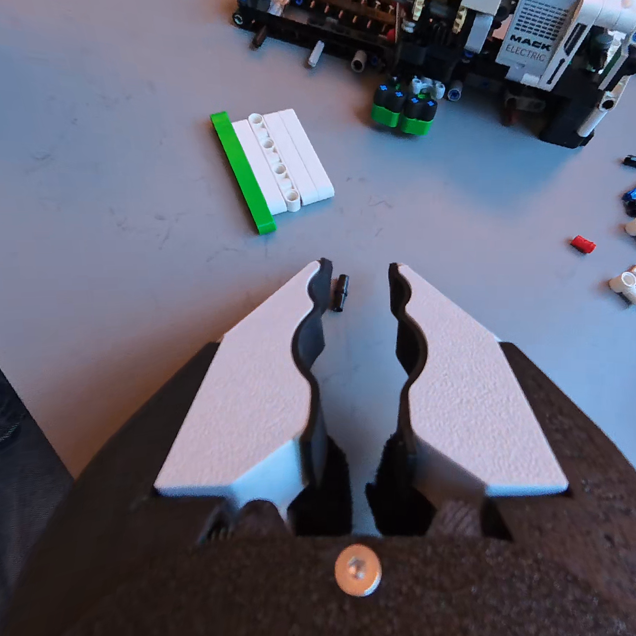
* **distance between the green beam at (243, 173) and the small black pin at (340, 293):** 0.073 m
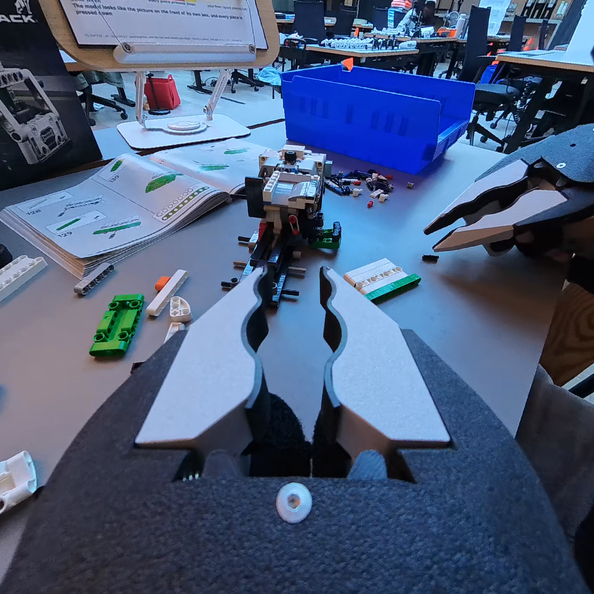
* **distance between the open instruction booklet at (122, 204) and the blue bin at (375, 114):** 0.384 m
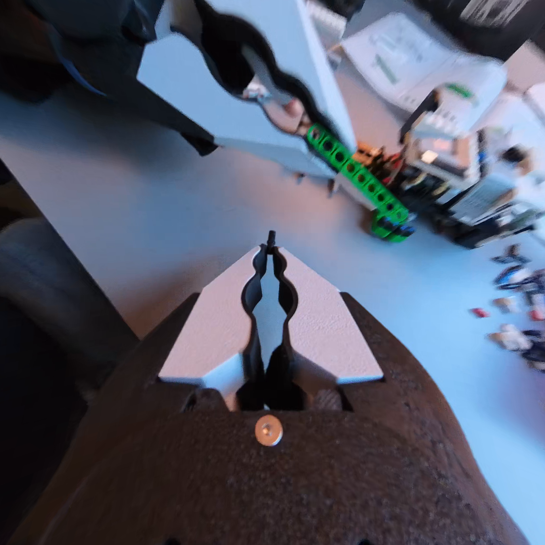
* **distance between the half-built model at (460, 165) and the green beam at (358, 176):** 0.108 m
